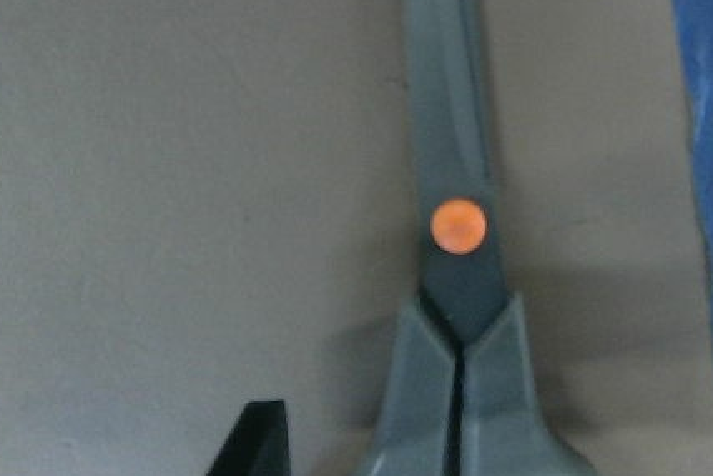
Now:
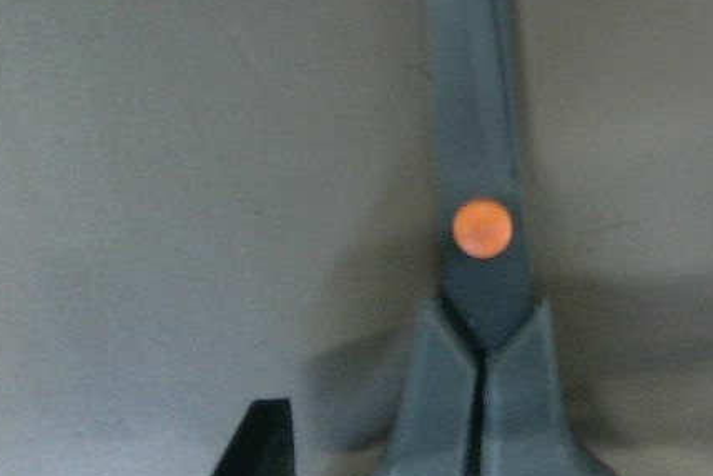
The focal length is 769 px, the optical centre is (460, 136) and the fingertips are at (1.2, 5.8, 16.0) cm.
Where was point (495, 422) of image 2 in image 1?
[473, 410]
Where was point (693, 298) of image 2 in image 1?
[651, 287]
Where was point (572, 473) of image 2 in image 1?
[546, 457]
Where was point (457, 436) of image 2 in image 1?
[439, 425]
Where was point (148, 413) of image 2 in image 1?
[138, 420]
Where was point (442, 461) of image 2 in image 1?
[425, 450]
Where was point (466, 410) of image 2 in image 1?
[446, 399]
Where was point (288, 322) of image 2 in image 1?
[276, 323]
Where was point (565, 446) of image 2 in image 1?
[539, 432]
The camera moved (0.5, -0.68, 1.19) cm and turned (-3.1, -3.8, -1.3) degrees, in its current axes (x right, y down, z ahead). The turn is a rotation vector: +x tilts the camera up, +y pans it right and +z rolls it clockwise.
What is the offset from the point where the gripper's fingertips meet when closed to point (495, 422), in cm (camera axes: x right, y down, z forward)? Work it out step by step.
In image 1: (473, 410)
Lens distortion: small
Corrected for the turn = (473, 410) rotated by (3.1, 3.8, 1.3) degrees = (518, 365)
Disparity in y = 365 − 422 = -57 px
Pixels from centre = 365 − 136 = 229 px
Depth = (focal length × move down − pixels from centre × move ahead) / disparity = (769 × (-0.68) − 229 × 1.19) / (-57) = (-522.92 − 272.51) / (-57) = -795.43 / (-57) = 14.0 cm
Right of the camera = (x − centre x) × depth / focal length = (495 − 460) × 14.0 / 769 = 0.6 cm
Down from the camera = (y − centre y) × depth / focal length = (422 − 136) × 14.0 / 769 = 5.2 cm
Offset = (right, down, depth) − fingertips = (0.6, 5.2, 14.0) − (1.2, 5.8, 16.0) = (-0.6, -0.6, -2.0) cm
Between the fingers? yes
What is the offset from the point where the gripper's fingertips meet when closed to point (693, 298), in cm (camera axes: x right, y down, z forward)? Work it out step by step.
In image 1: (651, 287)
Lens distortion: small
Corrected for the turn = (651, 287) rotated by (3.1, 3.8, 1.3) degrees = (701, 251)
Disparity in y = 251 − 298 = -47 px
Pixels from centre = 251 − 136 = 115 px
Depth = (focal length × move down − pixels from centre × move ahead) / disparity = (769 × (-0.68) − 115 × 1.19) / (-47) = (-522.92 − 136.85) / (-47) = -659.77 / (-47) = 14.0 cm
Right of the camera = (x − centre x) × depth / focal length = (693 − 460) × 14.0 / 769 = 4.2 cm
Down from the camera = (y − centre y) × depth / focal length = (298 − 136) × 14.0 / 769 = 2.9 cm
Offset = (right, down, depth) − fingertips = (4.2, 2.9, 14.0) − (1.2, 5.8, 16.0) = (3.0, -2.9, -2.0) cm
Between the fingers? no
